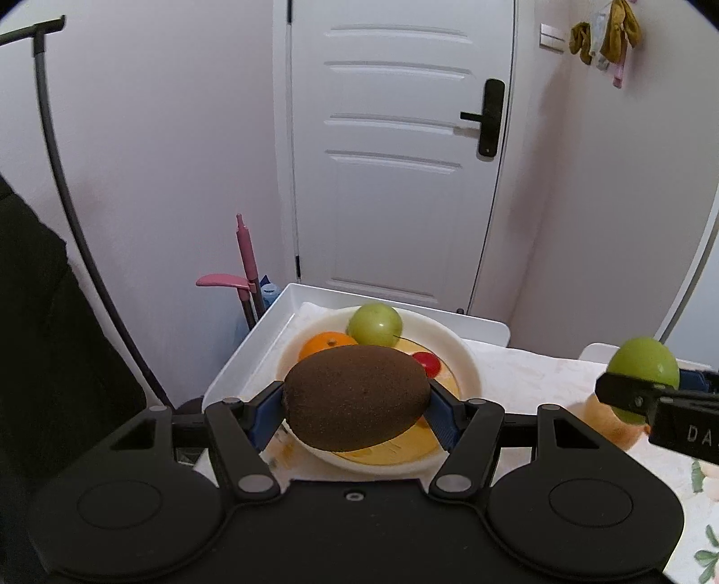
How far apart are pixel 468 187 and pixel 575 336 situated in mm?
650

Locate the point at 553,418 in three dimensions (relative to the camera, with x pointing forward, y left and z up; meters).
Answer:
(0.083, -0.058, -0.032)

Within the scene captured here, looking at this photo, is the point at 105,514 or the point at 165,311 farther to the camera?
the point at 165,311

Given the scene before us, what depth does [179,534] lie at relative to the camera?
42 mm

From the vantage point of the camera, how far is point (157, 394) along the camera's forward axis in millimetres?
522

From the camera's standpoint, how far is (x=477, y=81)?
0.861 metres

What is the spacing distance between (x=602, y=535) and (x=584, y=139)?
3.312 ft

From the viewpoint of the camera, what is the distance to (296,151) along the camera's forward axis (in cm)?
117.6

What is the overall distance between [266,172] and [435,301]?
87.3 cm

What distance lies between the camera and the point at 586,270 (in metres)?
0.684

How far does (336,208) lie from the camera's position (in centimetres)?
128.5

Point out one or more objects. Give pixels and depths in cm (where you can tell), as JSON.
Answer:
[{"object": "yellowish apple", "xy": [607, 425], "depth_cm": 23.3}, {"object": "white bowl", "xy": [465, 360], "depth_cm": 33.2}, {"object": "white door", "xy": [396, 157], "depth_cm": 110.6}, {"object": "red cherry tomato", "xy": [427, 362]}, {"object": "dark garment", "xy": [41, 342]}, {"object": "green apple", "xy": [375, 325], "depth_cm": 33.7}]

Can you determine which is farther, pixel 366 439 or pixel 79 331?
pixel 79 331

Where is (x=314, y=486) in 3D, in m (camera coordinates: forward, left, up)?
(0.061, 0.008, -0.035)

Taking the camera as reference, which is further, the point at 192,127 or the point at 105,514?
the point at 192,127

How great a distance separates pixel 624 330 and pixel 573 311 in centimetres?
27.0

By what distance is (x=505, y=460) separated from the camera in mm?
266

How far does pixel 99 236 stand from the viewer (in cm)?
54.0
